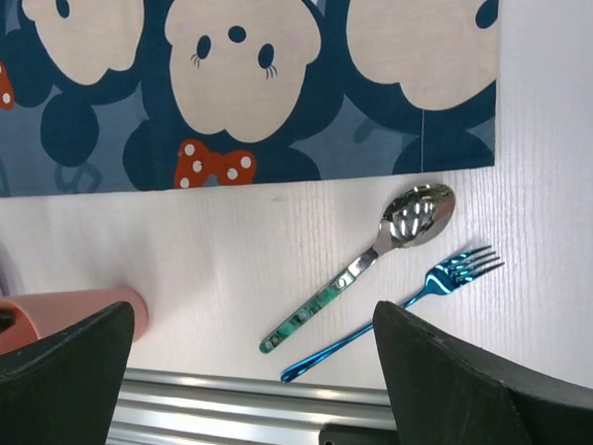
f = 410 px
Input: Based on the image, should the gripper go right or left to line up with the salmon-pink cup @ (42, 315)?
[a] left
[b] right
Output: a
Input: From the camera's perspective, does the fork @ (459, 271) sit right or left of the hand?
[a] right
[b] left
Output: a
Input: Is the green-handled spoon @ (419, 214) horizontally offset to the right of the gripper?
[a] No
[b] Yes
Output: b
